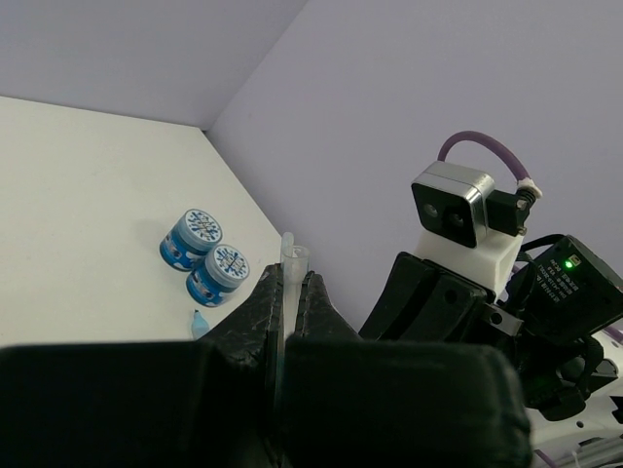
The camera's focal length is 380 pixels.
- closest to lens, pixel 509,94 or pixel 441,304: pixel 441,304
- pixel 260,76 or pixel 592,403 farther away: pixel 260,76
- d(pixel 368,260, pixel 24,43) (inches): 25.8
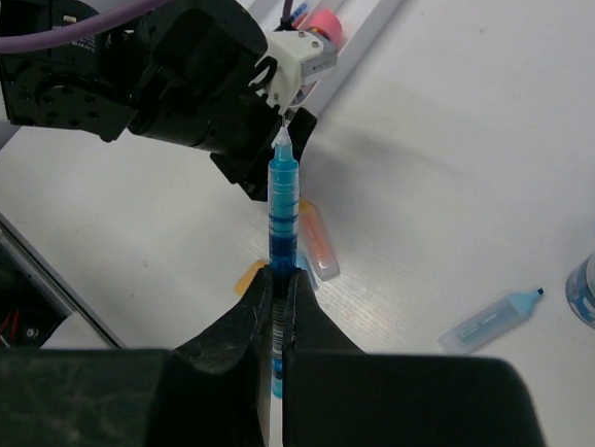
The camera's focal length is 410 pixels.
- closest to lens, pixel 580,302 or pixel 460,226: pixel 580,302
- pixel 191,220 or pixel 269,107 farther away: pixel 191,220
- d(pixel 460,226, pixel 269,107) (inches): 8.7
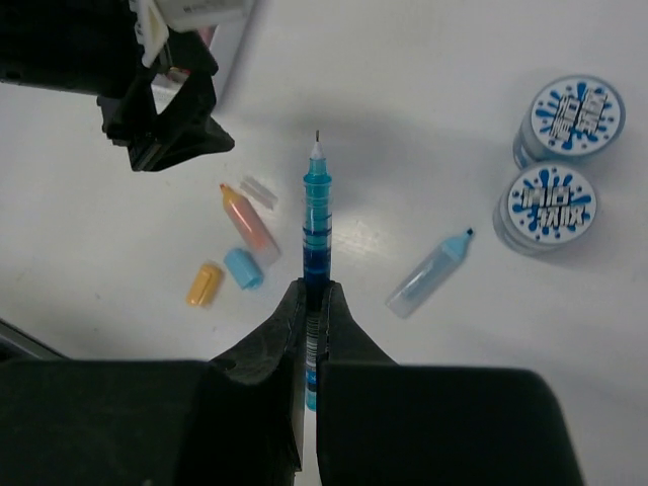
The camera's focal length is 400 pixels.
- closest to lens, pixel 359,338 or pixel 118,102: pixel 359,338
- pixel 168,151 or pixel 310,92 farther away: pixel 310,92
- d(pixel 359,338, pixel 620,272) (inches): 13.0
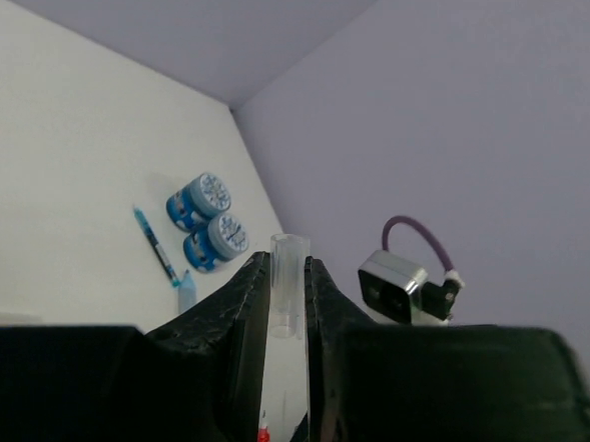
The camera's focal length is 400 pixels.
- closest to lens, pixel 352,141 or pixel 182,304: pixel 182,304
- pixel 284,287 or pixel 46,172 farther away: pixel 46,172
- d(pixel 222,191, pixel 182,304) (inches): 7.0
